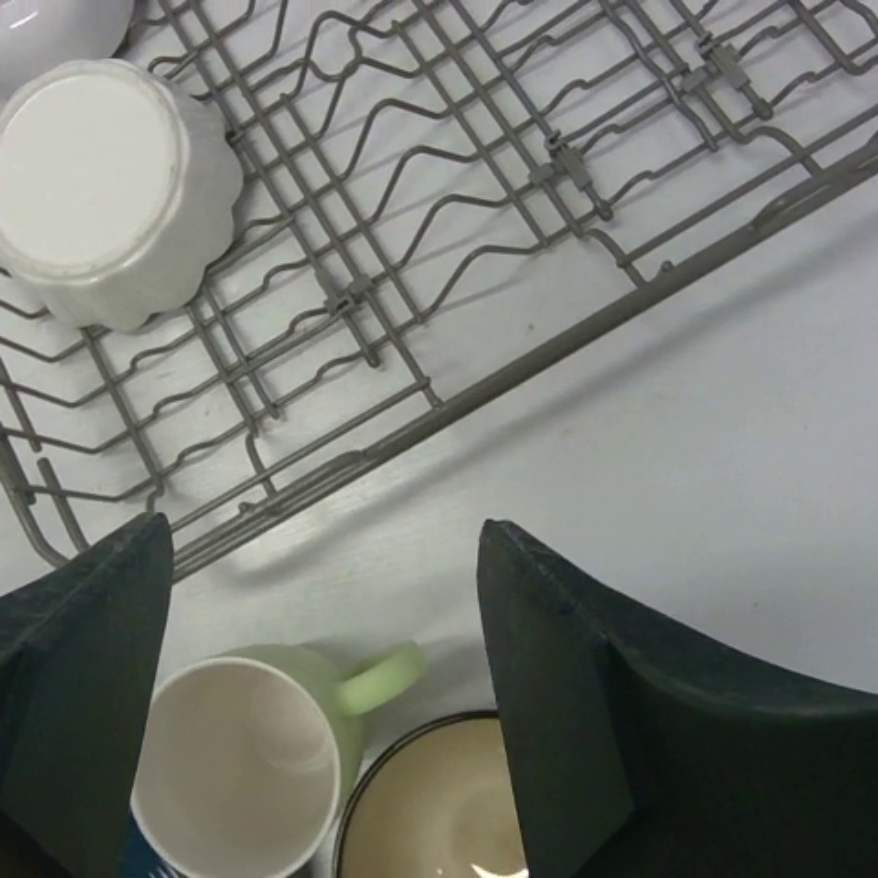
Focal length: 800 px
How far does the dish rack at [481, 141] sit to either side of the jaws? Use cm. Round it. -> 8 to the right
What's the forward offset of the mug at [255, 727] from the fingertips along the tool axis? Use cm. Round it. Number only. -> 5
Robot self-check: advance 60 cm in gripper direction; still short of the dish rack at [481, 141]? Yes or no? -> No
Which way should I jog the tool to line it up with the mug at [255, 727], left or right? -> left
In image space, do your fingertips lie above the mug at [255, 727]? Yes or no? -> Yes
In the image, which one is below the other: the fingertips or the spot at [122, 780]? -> The spot at [122, 780]
